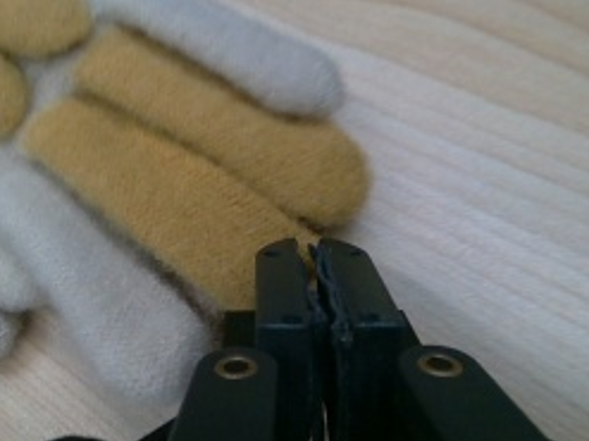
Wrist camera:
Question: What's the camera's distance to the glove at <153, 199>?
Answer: roughly 0.103 m

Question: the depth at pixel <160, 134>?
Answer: roughly 0.108 m

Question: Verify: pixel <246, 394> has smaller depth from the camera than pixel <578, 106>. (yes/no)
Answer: yes

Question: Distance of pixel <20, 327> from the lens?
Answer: roughly 0.115 m

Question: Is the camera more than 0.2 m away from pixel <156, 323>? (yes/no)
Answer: no

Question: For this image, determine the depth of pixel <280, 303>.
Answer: roughly 0.075 m

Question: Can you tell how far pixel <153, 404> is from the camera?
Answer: roughly 0.097 m

